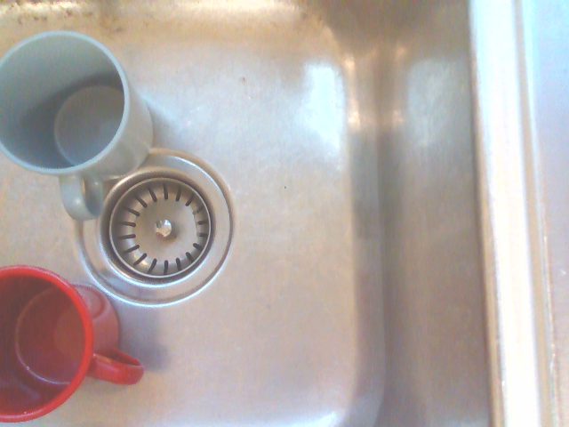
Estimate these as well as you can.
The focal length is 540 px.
Give the depth of the grey-green cup @ (67,101) relative to the camera. (Unit: inches) Leave out the unit.
15.4
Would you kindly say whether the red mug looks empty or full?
It looks empty.
How far is pixel (179,84) away from the grey-green cup @ (67,101) (inches)? Leave out the unit.
3.2
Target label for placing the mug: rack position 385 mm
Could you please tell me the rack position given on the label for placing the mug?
The rack position given on the label is 385 mm.
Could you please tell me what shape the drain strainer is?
The drain strainer is round.
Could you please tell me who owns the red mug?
I'm sorry, but I can't tell from the photo who owns the red mug.
Estimate the true distance between the drain strainer @ (161,228) and the red cup @ (44,342). (Unit: inches) Leave out the unit.
4.4
